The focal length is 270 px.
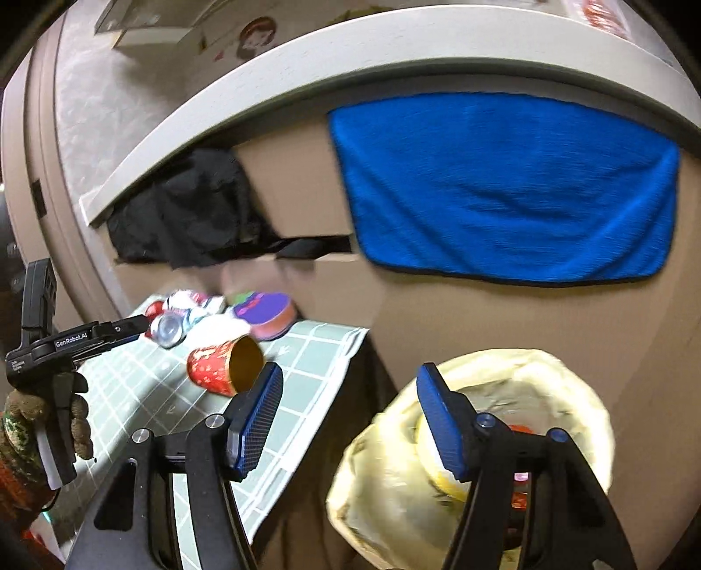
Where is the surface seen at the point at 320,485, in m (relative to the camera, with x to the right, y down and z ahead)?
(-0.029, 0.193, 0.226)

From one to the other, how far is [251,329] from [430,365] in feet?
0.913

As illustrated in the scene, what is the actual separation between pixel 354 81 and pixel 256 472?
1.183ft

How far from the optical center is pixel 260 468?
0.203 m

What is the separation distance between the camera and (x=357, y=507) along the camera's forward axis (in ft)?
0.571

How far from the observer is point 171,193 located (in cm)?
33.7

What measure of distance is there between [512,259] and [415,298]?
0.115m

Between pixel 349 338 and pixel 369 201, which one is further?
pixel 349 338

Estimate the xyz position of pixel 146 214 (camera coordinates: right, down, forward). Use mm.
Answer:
(-386, -157, 388)

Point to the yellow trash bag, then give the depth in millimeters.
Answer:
[504,364], 235 millimeters

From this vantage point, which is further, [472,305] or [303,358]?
[303,358]

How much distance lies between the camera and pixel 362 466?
0.634ft

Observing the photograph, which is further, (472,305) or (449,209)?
(472,305)

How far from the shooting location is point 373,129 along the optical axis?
19.8cm

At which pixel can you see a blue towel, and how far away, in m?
(504, 189), 0.182 m

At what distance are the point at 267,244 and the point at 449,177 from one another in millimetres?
225

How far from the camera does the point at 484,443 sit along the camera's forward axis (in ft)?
0.208

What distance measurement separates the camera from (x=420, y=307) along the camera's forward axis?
295 mm

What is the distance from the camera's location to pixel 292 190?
27.5 cm
